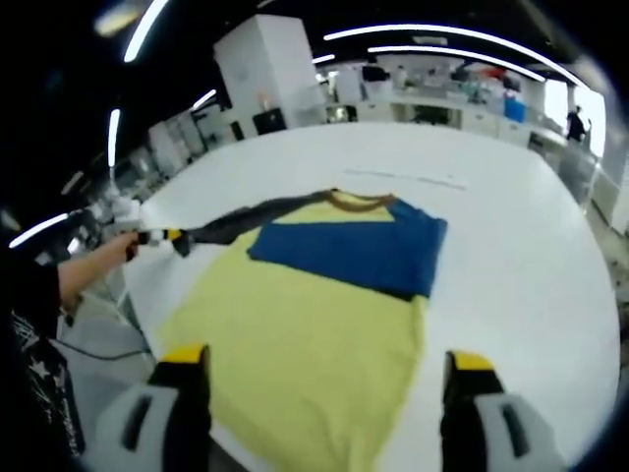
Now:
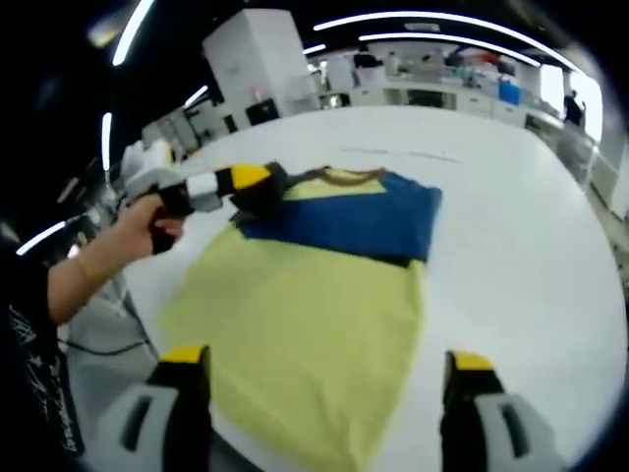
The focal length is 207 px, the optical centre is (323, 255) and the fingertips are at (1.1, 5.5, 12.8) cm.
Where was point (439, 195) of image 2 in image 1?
[445, 227]
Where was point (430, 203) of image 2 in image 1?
[436, 236]
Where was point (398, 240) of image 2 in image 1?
[402, 274]
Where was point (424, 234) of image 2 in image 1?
[428, 269]
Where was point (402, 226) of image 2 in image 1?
[407, 260]
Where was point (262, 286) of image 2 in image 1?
[267, 310]
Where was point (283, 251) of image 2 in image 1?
[287, 276]
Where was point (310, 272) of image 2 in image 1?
[312, 300]
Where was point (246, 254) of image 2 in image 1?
[250, 274]
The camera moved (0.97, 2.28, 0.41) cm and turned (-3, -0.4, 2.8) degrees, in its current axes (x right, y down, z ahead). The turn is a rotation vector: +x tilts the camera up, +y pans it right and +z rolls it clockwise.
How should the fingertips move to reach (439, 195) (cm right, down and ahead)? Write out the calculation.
Same point in image 1: (445, 227)
Lens distortion: too large to triangulate
Depth by eye ≈ 26.4 cm
Right of the camera ≈ 17.4 cm
Down from the camera ≈ -9.1 cm
From the fingertips = (right, down, depth) − fingertips = (17.4, -9.1, 26.4) − (1.1, 5.5, 12.8) = (16.3, -14.6, 13.6) cm
Would the fingertips close on that exact spot? no
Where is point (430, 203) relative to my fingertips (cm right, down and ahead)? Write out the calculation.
Same point in image 1: (436, 236)
Lens distortion: too large to triangulate
Depth by eye ≈ 25.4 cm
Right of the camera ≈ 15.0 cm
Down from the camera ≈ -7.4 cm
From the fingertips = (right, down, depth) − fingertips = (15.0, -7.4, 25.4) − (1.1, 5.5, 12.8) = (13.9, -12.9, 12.6) cm
Would the fingertips close on that exact spot? no
